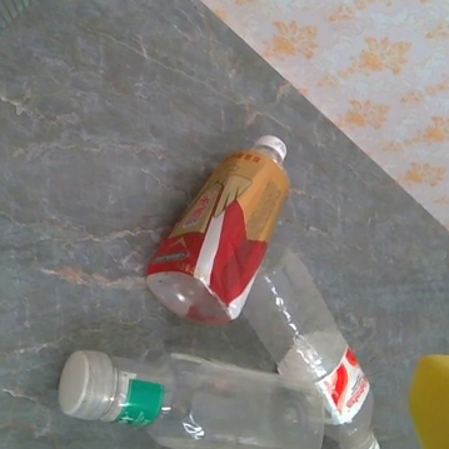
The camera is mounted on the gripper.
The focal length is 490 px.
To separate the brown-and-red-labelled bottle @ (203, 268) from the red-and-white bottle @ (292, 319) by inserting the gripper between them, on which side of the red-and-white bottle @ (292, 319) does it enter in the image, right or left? left
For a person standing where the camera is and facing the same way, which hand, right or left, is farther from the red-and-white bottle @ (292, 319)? left
